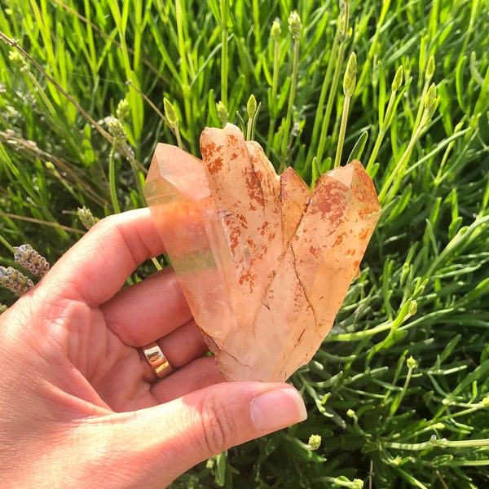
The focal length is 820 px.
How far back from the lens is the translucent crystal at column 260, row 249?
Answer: 0.313 meters
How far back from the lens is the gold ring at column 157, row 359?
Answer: 0.362 meters
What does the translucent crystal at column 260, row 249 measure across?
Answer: 0.093 meters
